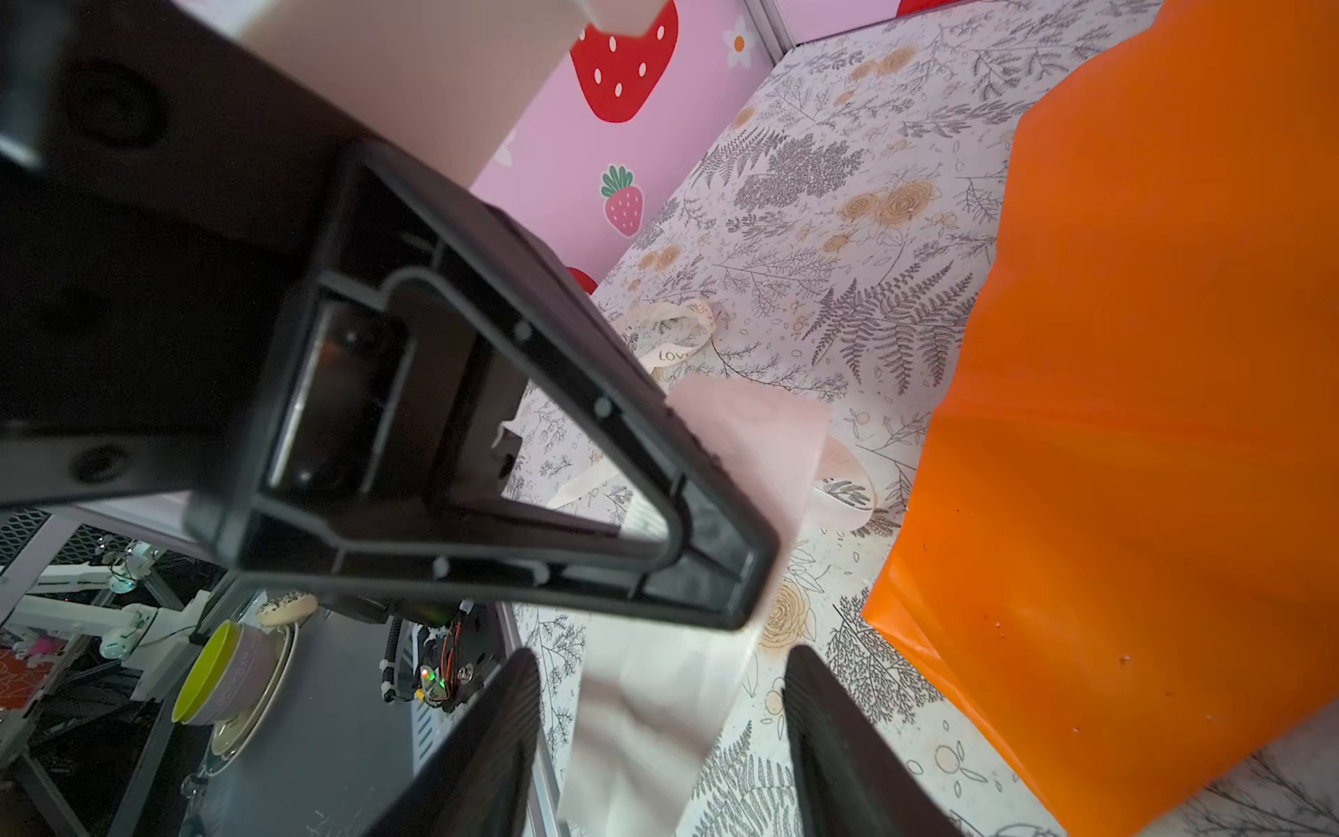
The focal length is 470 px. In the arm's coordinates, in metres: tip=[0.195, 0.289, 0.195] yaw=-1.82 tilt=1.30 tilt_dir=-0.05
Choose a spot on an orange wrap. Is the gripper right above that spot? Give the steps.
Orange wrap: pixel (1109, 585)
Where the gripper would land: (656, 676)
Error right in the picture ≈ 0.098 m
Error up in the picture ≈ 0.045 m
Picture right, in the arm's axes = (cos(yaw), sin(yaw)) = (cos(-1.82), sin(-1.82)) = (-0.247, -0.969)
Picture up, in the arm's axes = (-sin(yaw), cos(yaw)) = (0.969, -0.247)
Move = error right · picture right + error up · picture up = 0.098 · (-0.247, -0.969) + 0.045 · (0.969, -0.247) = (0.019, -0.106) m
Goal = tip + move = (0.195, 0.289) + (0.019, -0.106) = (0.214, 0.183) m
Length of the move = √(0.019² + (-0.106)²) = 0.108 m
Lined up (within 0.02 m)? 0.108 ≥ 0.02, so no
